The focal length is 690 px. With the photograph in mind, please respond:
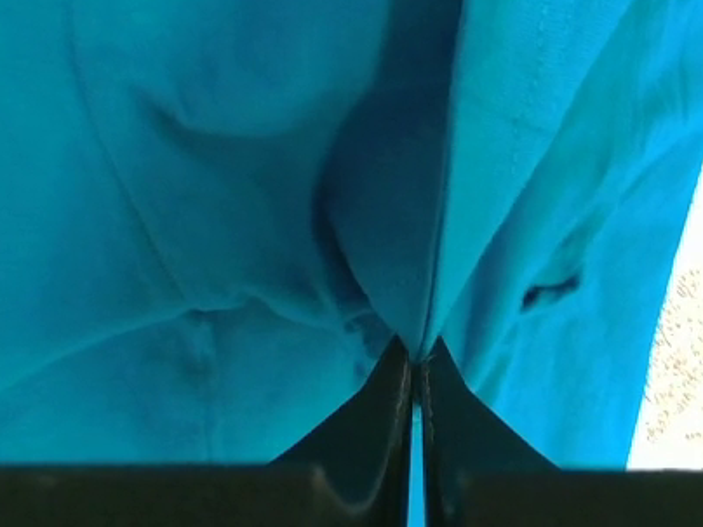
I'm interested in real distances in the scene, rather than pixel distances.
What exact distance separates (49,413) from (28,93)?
6.6cm

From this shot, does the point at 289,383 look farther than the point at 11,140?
Yes

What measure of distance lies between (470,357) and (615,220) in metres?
0.06

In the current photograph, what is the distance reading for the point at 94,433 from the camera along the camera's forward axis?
0.15 meters

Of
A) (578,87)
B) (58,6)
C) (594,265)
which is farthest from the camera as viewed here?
(594,265)

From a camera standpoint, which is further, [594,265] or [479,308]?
[594,265]

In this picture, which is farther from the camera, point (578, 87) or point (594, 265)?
point (594, 265)

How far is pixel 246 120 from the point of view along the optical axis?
0.460 feet

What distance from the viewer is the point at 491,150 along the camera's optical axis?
155 mm

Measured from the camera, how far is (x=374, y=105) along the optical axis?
0.15 meters

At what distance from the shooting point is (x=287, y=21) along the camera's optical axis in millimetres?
137

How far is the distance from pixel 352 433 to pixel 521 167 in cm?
9.3

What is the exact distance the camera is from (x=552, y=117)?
0.16 meters

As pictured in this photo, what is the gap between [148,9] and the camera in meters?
0.13

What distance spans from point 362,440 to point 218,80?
0.08 m

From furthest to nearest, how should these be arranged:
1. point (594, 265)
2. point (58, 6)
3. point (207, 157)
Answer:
point (594, 265), point (207, 157), point (58, 6)

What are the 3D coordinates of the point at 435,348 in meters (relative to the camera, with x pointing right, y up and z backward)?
(0.016, -0.016, -0.131)

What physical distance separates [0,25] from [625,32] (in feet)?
0.46

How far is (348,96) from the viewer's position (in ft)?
0.48

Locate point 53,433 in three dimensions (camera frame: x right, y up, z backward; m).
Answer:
(-0.062, -0.036, -0.150)

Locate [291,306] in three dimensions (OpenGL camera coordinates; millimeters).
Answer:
(-13, -10, -159)

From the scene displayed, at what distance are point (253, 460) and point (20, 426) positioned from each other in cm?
5.4

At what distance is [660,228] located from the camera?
208 millimetres
